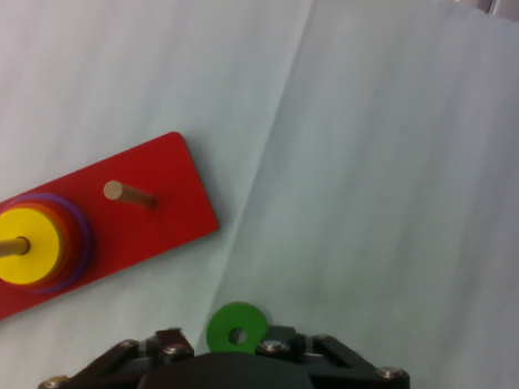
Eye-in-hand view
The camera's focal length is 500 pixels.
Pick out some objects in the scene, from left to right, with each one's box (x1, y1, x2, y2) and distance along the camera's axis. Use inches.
- purple ring: [9, 193, 92, 294]; 10.4 in
- orange ring: [12, 200, 83, 290]; 9.9 in

